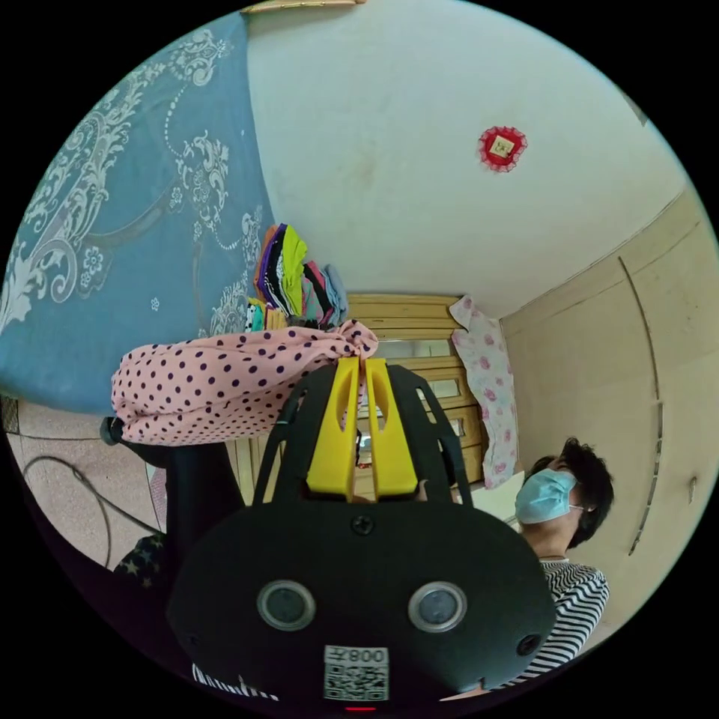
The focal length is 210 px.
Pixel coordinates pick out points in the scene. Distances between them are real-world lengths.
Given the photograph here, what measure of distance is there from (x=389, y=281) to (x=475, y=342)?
1.392m

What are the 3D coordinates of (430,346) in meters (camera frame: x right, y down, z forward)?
(0.811, -0.233, 2.455)

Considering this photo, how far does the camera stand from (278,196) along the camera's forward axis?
1.036 metres

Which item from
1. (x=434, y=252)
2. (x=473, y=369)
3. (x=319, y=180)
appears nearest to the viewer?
(x=319, y=180)

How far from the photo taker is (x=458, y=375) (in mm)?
2424

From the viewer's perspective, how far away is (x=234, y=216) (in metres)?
0.642

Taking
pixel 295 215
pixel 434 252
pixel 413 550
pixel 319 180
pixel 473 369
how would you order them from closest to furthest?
1. pixel 413 550
2. pixel 319 180
3. pixel 295 215
4. pixel 434 252
5. pixel 473 369

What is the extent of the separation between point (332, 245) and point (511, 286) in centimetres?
249.0

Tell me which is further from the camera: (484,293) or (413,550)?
(484,293)

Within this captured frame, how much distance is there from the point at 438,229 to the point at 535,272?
170.7 cm

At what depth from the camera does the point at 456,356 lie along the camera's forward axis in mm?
2472

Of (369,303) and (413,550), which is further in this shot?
(369,303)

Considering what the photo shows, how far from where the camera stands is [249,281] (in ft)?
2.951

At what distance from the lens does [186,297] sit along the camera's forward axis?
42.5cm

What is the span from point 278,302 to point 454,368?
6.953ft

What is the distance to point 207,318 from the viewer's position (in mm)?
539

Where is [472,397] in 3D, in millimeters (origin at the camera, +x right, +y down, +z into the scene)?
(1361, 390, 2381)

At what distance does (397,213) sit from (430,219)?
0.916 ft

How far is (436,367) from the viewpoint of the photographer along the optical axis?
2408 millimetres

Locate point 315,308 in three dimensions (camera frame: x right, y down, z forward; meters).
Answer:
(-0.397, -0.482, 1.702)

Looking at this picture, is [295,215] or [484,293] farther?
[484,293]

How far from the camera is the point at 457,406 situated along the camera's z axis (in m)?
2.335

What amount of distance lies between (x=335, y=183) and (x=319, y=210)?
9.60 inches
